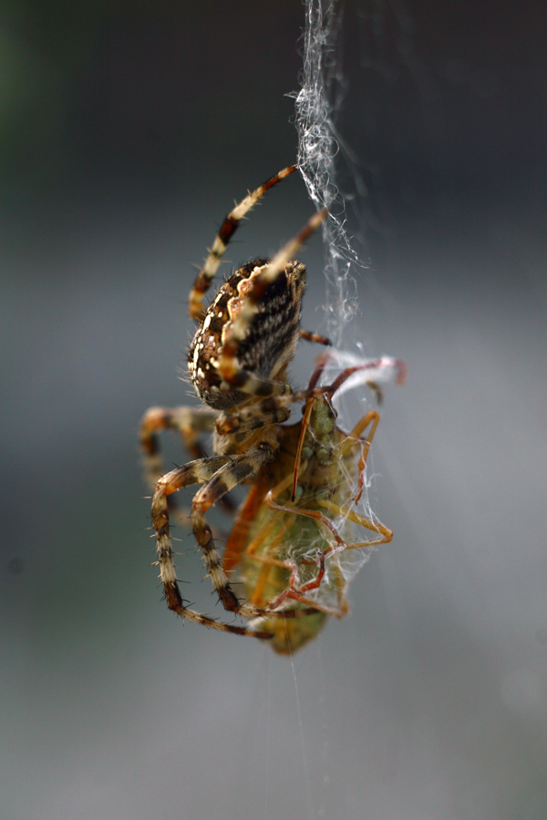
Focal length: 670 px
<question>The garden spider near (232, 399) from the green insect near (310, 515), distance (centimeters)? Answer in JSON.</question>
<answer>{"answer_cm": 0.7}</answer>
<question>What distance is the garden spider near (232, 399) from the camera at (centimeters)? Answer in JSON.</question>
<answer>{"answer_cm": 3.2}</answer>
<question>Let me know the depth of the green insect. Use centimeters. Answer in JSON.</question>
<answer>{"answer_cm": 3.0}</answer>
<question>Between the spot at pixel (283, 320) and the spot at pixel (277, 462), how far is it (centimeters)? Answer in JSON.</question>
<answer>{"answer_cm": 0.7}</answer>
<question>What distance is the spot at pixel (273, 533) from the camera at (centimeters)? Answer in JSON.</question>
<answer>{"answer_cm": 3.2}</answer>
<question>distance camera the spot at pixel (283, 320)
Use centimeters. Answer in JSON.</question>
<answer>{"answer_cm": 3.1}</answer>
